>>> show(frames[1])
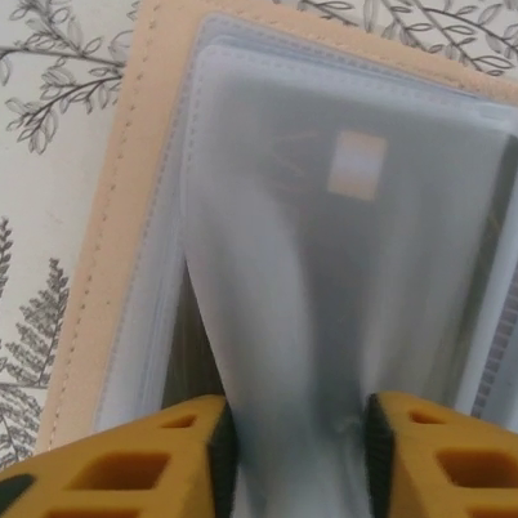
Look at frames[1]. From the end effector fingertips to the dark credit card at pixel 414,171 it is 50 mm.
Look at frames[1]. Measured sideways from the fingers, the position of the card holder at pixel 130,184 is 34 mm left.
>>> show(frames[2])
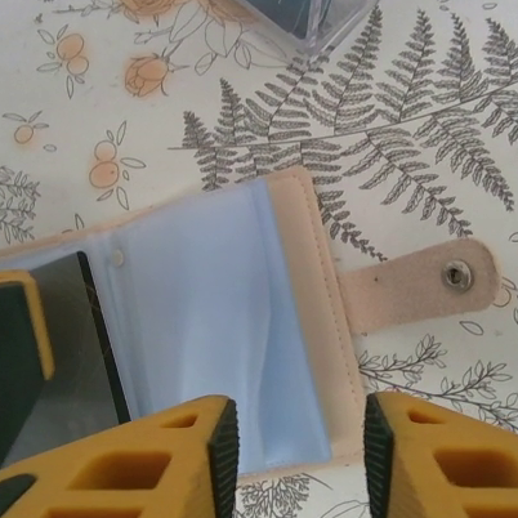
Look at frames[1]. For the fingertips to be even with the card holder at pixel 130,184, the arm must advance 26 mm.
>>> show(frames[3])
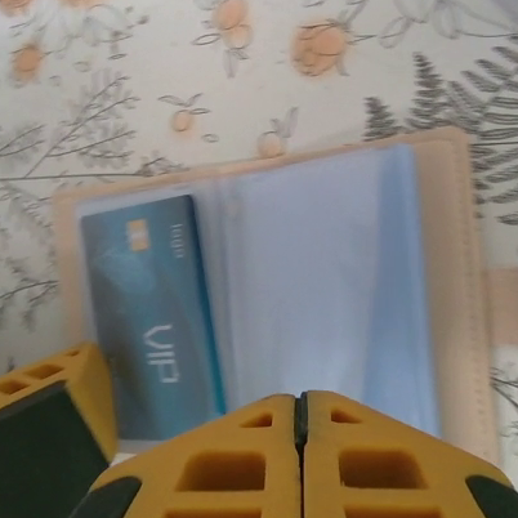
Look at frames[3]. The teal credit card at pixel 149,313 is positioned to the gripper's left.
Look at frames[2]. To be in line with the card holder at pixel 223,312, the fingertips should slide 27 mm left.
